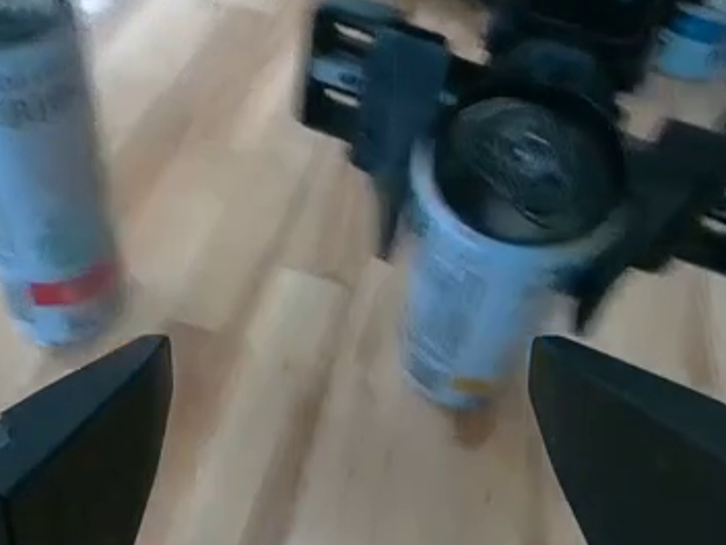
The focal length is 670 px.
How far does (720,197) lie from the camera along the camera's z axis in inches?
8.97

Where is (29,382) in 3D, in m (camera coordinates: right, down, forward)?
(-0.150, 0.050, 0.288)

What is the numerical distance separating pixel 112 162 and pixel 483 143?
260 millimetres

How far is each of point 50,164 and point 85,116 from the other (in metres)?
0.021

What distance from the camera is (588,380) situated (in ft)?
0.303

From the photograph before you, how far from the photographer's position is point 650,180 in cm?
21.8

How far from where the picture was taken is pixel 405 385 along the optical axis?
0.316 meters

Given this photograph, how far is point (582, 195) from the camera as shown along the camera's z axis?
208mm

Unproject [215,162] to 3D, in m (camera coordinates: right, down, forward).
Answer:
(-0.091, -0.068, 0.403)

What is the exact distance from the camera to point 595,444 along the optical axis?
9.2 cm

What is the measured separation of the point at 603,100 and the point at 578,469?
0.174 metres

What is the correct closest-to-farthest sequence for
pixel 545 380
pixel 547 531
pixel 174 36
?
pixel 545 380
pixel 547 531
pixel 174 36

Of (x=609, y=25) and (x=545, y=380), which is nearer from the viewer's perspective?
(x=545, y=380)

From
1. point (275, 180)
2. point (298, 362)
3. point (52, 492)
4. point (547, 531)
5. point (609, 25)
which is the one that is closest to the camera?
point (52, 492)

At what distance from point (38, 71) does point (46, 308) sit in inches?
4.52

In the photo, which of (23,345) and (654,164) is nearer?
(654,164)

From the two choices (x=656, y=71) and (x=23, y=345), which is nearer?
(x=23, y=345)

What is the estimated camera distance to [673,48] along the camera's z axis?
51.9cm

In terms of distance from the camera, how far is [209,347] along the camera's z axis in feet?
1.029

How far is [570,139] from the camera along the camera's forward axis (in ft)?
0.740

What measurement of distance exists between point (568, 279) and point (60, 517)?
170 mm

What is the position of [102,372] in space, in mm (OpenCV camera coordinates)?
(-34, 13, 85)

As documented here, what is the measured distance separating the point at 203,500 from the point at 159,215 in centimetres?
16.6
